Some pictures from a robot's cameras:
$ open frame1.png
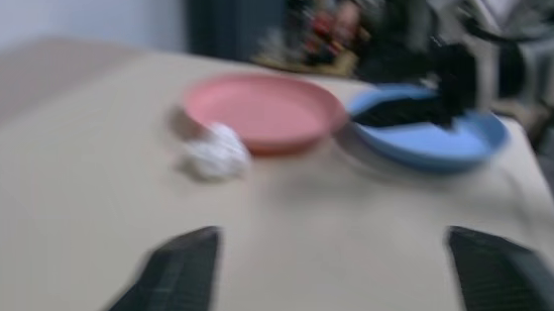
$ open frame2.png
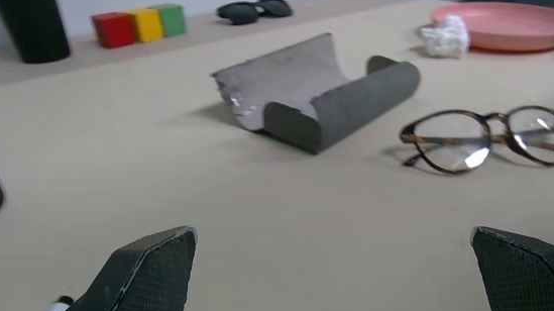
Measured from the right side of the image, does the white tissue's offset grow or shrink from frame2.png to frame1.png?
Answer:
Grow.
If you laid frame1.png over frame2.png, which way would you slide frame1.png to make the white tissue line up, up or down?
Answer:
Up.
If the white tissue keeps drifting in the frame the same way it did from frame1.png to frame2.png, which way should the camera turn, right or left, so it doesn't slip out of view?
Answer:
Right.
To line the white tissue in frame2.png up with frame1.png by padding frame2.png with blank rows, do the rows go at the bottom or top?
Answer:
Top.
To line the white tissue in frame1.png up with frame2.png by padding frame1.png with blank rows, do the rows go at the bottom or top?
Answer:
Bottom.
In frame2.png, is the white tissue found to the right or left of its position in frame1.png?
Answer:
Right.
